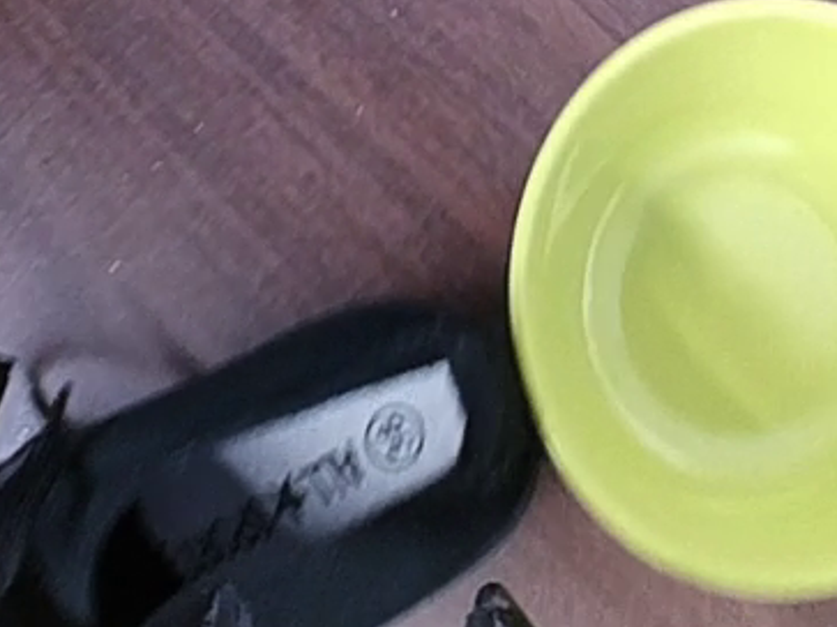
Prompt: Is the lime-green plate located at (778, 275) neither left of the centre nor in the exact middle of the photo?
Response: Yes.

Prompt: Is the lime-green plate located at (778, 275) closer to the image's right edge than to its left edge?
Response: Yes.

